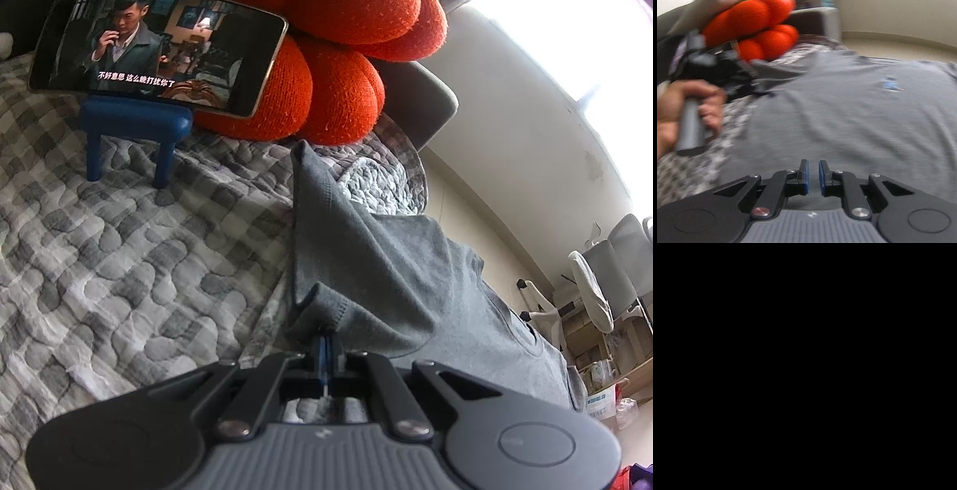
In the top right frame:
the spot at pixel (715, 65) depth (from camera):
219 mm.
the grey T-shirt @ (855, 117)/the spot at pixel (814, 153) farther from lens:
The grey T-shirt @ (855, 117).
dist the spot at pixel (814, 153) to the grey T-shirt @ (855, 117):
95 mm.
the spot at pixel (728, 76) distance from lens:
252 mm.
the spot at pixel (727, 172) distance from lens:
237 mm.
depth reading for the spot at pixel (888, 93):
305 mm.
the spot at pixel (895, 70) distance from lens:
373 mm.
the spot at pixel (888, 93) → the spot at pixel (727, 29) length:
482 mm.
